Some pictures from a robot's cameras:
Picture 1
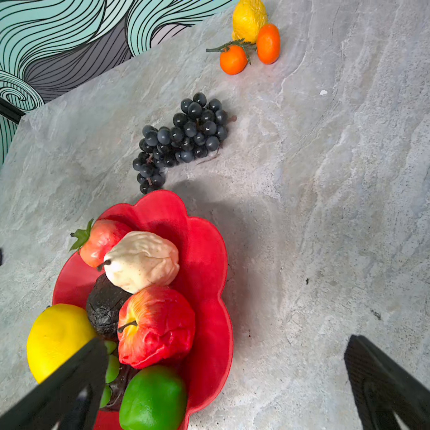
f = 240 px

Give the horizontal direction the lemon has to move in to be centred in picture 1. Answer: right
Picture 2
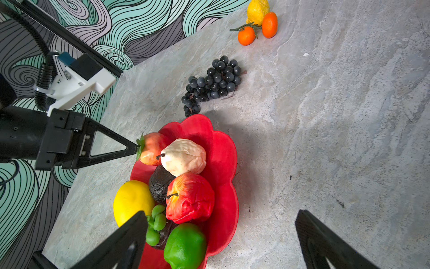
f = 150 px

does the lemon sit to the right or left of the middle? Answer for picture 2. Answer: left
